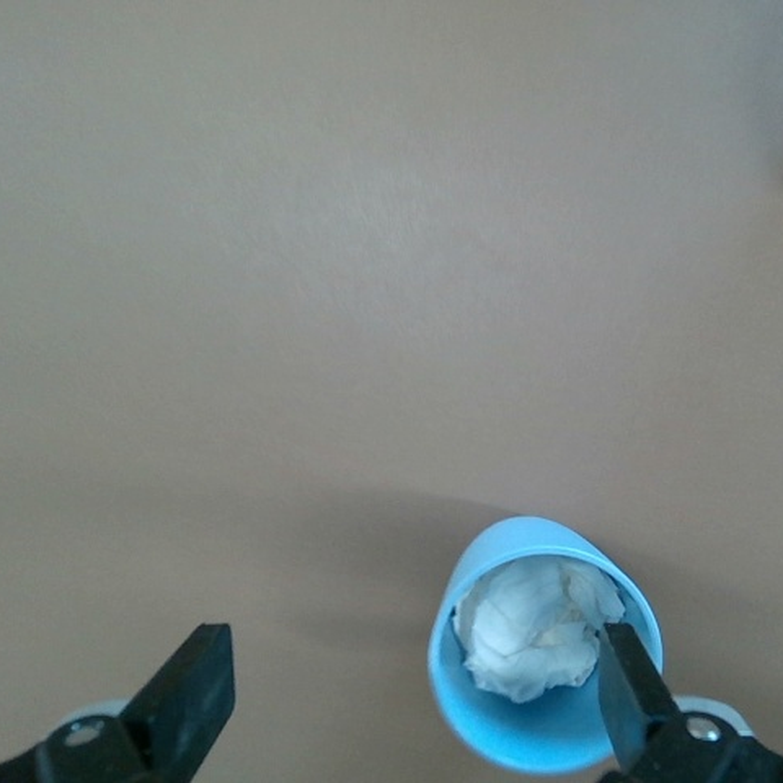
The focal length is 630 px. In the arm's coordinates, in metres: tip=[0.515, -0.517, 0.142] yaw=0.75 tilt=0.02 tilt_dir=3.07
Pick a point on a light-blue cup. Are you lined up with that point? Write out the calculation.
Light-blue cup: at (552, 734)
Spot straight below the gripper: (441, 503)
Offset right in the picture ≈ 0.043 m
Offset up in the picture ≈ -0.069 m
Picture right, in the arm's axes = (cos(yaw), sin(yaw)) = (cos(0.75), sin(0.75)) = (0.732, 0.682)
Picture up, in the arm's axes = (-sin(yaw), cos(yaw)) = (-0.682, 0.732)
Move = offset right × picture right + offset up × picture up = 0.043 × (0.732, 0.682) + (-0.069) × (-0.682, 0.732) = (0.079, -0.021) m
New position = tip + move = (0.515, -0.517) + (0.079, -0.021) = (0.594, -0.538) m
Distance to move = √(0.079² + (-0.021)²) = 0.082 m
Lined up (within 0.02 m)? 0.082 ≥ 0.02, so no
